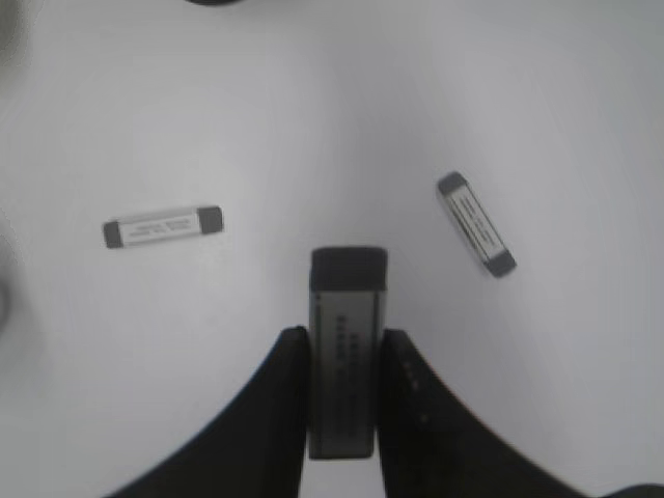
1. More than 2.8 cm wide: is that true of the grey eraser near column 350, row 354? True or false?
False.
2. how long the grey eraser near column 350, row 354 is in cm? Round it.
5
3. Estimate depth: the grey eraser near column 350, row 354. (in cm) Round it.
11
